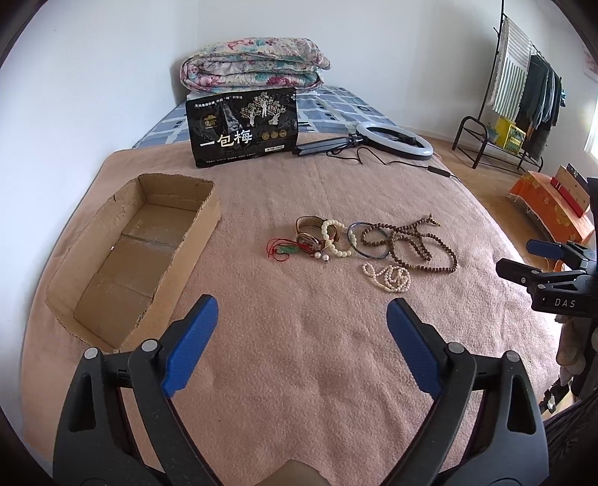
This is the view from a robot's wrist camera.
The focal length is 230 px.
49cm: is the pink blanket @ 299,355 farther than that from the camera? Nope.
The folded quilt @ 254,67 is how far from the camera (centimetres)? Around 88.3cm.
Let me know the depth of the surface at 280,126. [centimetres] Around 46.1cm.
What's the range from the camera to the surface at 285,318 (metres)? Around 0.240m.
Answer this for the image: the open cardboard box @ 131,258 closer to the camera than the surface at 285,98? Yep.
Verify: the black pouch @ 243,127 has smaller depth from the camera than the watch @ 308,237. Nope.
